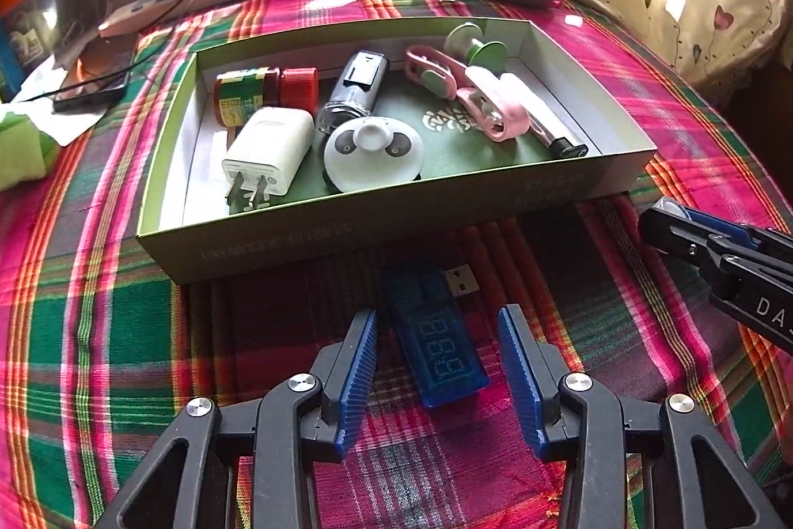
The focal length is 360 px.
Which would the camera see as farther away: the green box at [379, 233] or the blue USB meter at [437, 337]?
The green box.

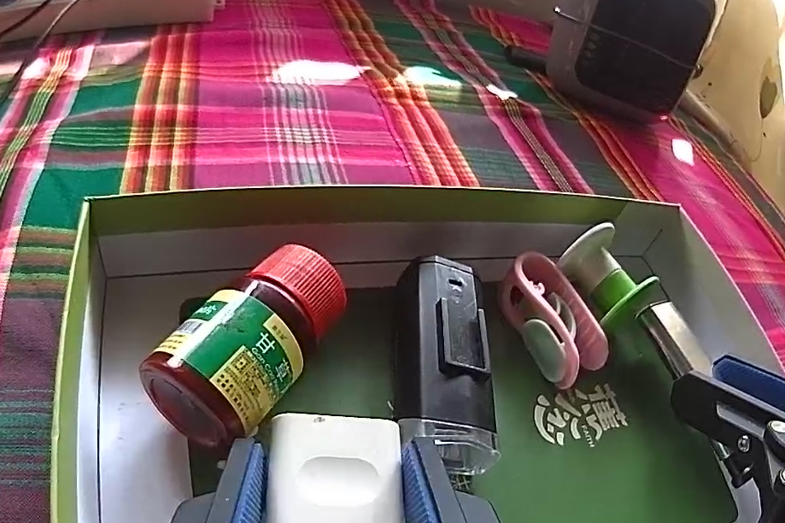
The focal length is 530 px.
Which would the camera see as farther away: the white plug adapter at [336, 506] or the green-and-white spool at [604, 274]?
The green-and-white spool.

